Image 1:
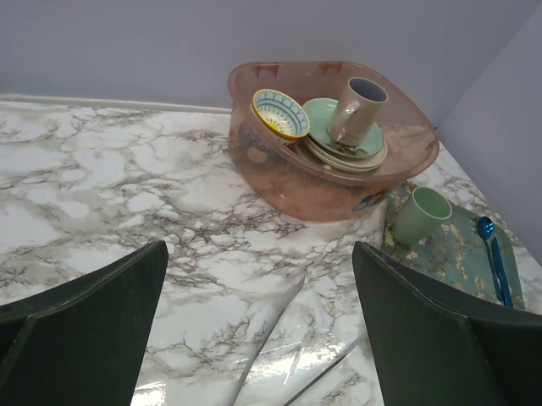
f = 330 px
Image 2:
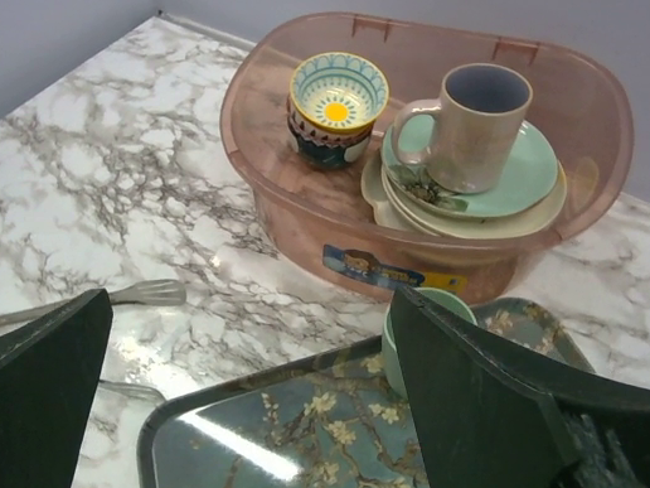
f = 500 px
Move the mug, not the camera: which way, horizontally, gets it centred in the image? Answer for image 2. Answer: left
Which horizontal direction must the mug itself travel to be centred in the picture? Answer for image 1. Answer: left
